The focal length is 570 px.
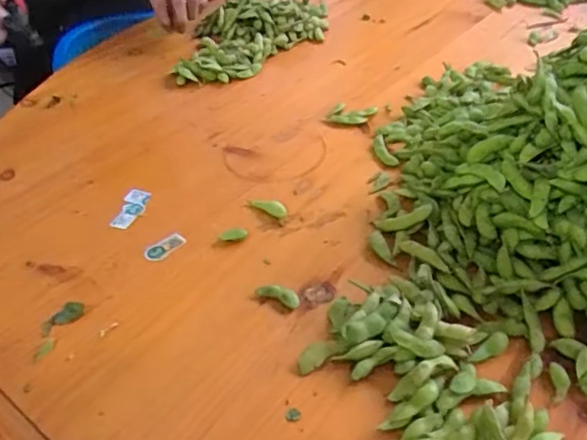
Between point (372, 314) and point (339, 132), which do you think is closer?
point (372, 314)

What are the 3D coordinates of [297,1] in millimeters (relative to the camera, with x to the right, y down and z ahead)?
(6, -307, 797)

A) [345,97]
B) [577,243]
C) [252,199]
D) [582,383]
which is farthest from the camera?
[345,97]

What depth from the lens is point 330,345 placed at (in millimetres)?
382

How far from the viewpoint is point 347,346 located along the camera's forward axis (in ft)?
1.248

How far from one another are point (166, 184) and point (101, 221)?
68 mm

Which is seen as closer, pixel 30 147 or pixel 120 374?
pixel 120 374

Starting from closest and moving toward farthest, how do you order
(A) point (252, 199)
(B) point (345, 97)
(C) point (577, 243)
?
(C) point (577, 243) < (A) point (252, 199) < (B) point (345, 97)

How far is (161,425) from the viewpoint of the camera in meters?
0.362

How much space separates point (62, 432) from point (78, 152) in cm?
30.8

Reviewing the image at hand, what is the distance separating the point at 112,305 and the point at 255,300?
0.356 feet

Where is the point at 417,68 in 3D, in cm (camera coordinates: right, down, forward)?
(15.1, -18.4, 68.1)

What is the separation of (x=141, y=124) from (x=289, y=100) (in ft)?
0.531

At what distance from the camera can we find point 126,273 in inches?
18.30

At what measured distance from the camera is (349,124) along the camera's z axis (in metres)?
0.597

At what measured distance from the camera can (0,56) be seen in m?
0.878

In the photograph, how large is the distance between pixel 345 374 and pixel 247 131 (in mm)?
306

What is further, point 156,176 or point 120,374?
point 156,176

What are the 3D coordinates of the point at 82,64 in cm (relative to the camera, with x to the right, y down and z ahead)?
(-26.6, -19.7, 74.2)

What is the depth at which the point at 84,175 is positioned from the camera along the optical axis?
0.561m

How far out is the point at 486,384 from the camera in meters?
0.355

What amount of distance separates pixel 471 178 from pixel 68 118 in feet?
1.464

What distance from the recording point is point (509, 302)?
1.317 ft
